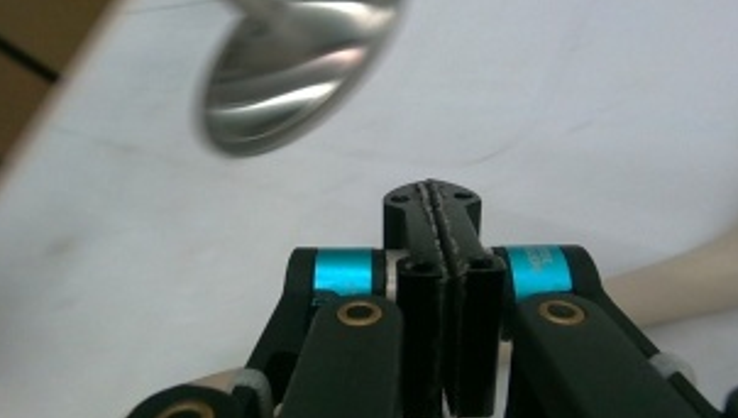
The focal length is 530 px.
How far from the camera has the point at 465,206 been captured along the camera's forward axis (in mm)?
96

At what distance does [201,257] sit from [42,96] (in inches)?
72.53

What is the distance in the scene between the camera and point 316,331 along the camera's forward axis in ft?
0.217

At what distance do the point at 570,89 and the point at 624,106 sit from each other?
2.0 centimetres

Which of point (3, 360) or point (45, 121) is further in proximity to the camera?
point (45, 121)

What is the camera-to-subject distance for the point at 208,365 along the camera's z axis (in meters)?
0.220

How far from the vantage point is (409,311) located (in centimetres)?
7.8

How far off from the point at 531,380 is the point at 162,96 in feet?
1.170

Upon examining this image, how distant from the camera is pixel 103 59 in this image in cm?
47.8

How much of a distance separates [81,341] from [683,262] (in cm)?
28.4

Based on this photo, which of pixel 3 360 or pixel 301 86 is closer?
pixel 301 86

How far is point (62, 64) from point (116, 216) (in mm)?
1746

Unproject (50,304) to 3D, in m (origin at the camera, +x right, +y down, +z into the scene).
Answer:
(-0.196, 0.059, 0.327)

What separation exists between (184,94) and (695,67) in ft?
0.959

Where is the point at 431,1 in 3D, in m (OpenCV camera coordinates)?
(0.029, -0.096, 0.243)

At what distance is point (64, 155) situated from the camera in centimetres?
42.7

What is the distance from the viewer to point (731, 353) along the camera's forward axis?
121 millimetres

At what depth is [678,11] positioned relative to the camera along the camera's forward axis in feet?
0.555

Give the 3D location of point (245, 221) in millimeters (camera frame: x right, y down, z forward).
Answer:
(-58, 6, 249)

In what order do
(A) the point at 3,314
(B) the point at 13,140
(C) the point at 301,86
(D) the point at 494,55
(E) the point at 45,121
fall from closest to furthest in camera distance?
(D) the point at 494,55 → (C) the point at 301,86 → (A) the point at 3,314 → (E) the point at 45,121 → (B) the point at 13,140

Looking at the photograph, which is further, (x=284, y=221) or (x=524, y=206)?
(x=284, y=221)

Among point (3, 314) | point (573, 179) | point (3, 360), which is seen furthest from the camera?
point (3, 314)

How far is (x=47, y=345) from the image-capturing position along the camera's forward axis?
0.304 metres
